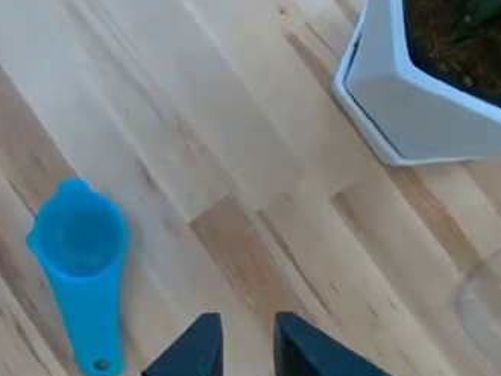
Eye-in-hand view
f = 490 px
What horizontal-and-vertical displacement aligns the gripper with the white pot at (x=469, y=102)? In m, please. 0.100 metres right and 0.042 metres up to line up with the white pot.
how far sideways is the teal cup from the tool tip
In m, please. Around 0.099 metres left.
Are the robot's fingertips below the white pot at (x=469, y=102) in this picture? Yes.
